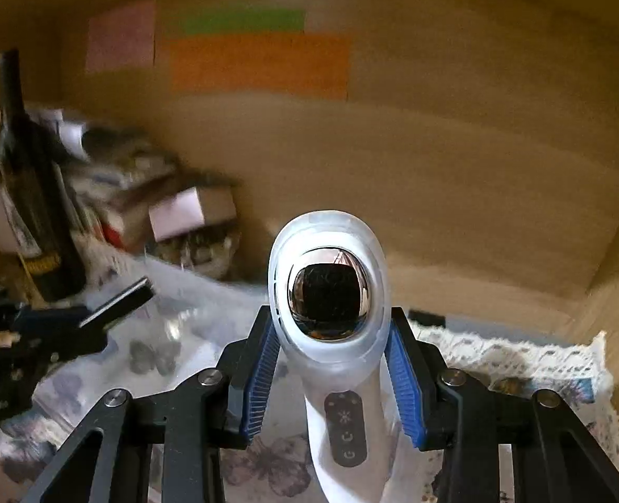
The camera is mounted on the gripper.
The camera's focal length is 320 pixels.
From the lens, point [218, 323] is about 30.5 cm away.
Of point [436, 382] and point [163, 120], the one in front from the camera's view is point [436, 382].
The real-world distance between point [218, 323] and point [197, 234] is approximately 9.7 cm.
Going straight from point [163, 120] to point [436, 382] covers 39.3 cm.
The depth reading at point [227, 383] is 7.9 cm.
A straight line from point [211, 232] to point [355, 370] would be 27.1 cm long.
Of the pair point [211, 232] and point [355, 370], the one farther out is point [211, 232].
